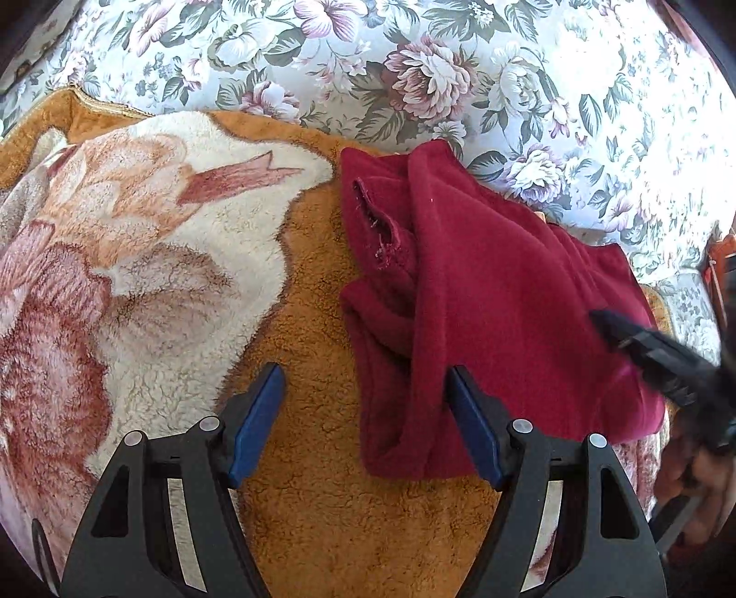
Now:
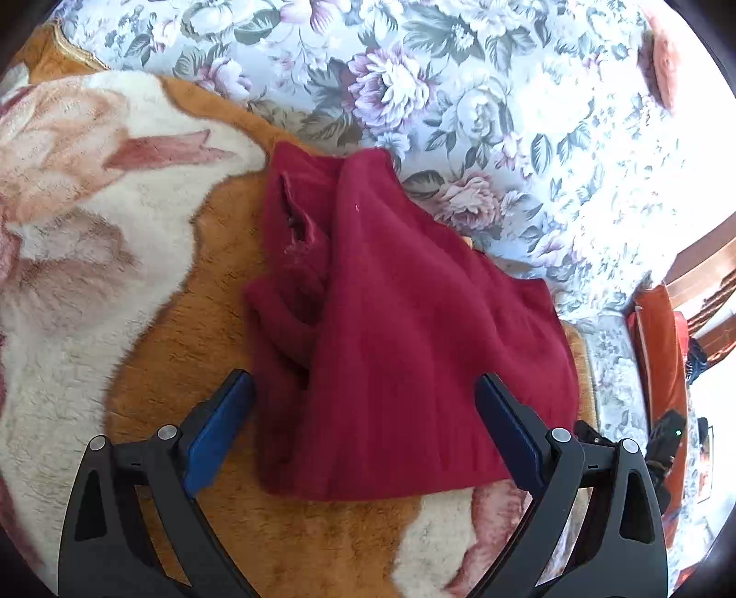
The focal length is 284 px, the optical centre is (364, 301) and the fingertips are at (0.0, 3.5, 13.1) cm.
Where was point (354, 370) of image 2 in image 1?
[453, 350]
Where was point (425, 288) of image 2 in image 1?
[509, 265]
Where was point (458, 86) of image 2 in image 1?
[495, 63]
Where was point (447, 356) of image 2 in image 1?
[538, 329]
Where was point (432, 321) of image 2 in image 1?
[519, 298]
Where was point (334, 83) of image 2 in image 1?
[378, 85]
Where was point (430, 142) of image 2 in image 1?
[484, 124]
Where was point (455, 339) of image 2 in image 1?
[544, 311]
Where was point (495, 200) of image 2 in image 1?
[558, 170]
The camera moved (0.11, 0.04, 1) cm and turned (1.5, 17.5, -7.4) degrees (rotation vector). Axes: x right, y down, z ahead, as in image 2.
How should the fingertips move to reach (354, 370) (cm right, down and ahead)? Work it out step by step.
Match in image 1: (453, 350)
Lens distortion: small
Corrected for the turn = (453, 350) rotated by (-1.5, -17.5, 7.4) degrees = (357, 361)
Parallax in y = 361 - 370 = -9 px, too small to triangulate
Depth by eye ~ 11.3 cm
Right of the camera = (x - centre x) * depth / focal length = (354 - 364) * 11.3 / 284 = -0.4 cm
Down from the camera = (y - centre y) * depth / focal length = (370 - 301) * 11.3 / 284 = 2.7 cm
Offset = (right, down, depth) - fingertips = (-0.4, 2.7, 11.3) - (0.0, 3.5, 13.1) = (-0.4, -0.8, -1.8) cm
Is that point where the fingertips would close? maybe
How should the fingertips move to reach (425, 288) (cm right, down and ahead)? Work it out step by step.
Match in image 1: (509, 265)
Lens distortion: too large to triangulate
Depth by eye ~ 14.9 cm
Right of the camera = (x - centre x) * depth / focal length = (425 - 364) * 14.9 / 284 = 3.2 cm
Down from the camera = (y - centre y) * depth / focal length = (288 - 301) * 14.9 / 284 = -0.7 cm
Offset = (right, down, depth) - fingertips = (3.2, -0.7, 14.9) - (0.0, 3.5, 13.1) = (3.2, -4.2, 1.8) cm
Is that point where the fingertips would close? no
